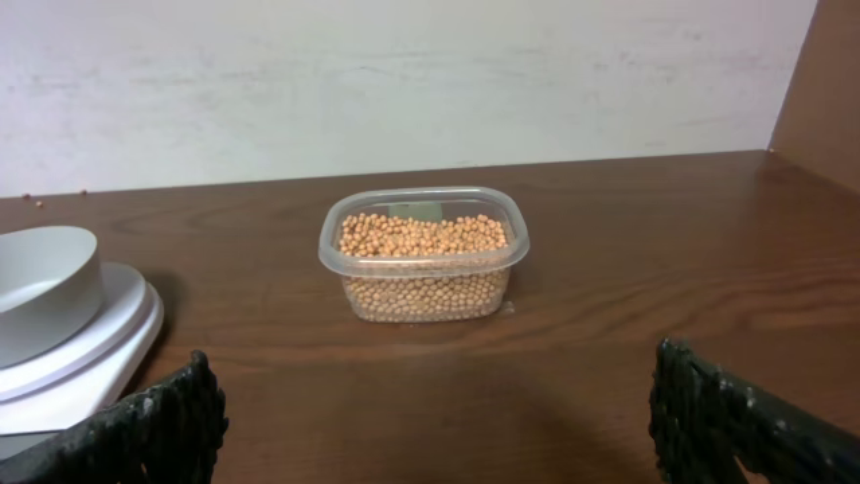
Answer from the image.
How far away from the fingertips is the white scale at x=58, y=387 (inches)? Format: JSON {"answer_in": 12}
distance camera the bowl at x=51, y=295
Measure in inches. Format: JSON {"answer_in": 11}
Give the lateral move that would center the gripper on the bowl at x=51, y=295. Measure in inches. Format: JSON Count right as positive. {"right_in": -9}
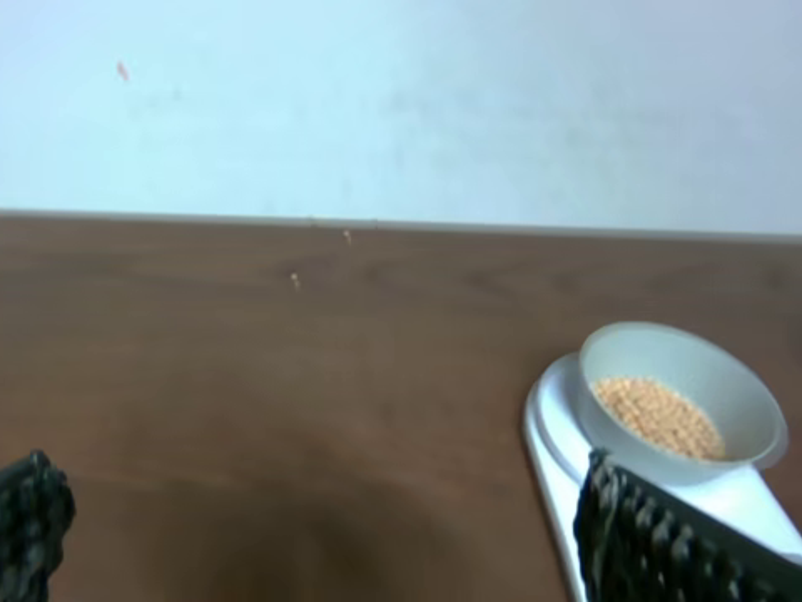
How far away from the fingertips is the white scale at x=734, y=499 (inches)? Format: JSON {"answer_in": 15}
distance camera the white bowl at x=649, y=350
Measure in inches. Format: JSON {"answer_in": 16}
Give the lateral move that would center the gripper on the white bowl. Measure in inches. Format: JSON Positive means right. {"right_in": 9}
